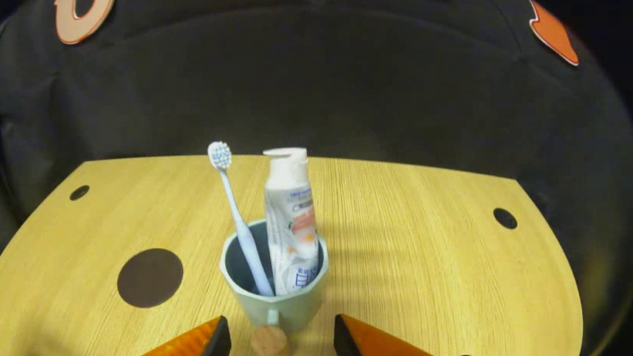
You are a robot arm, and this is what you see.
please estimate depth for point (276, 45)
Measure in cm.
That's 30.1 centimetres.

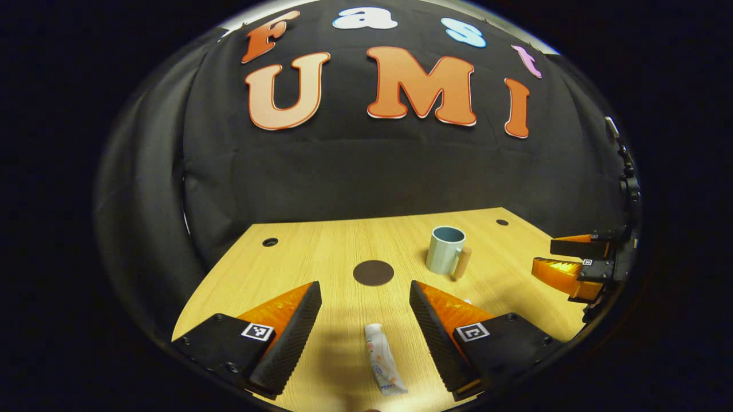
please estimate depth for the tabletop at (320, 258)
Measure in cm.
That's 43.7 centimetres.

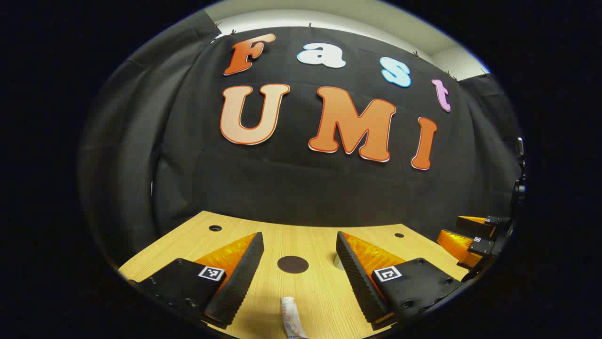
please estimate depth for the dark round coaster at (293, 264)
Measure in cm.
That's 35.8 centimetres.

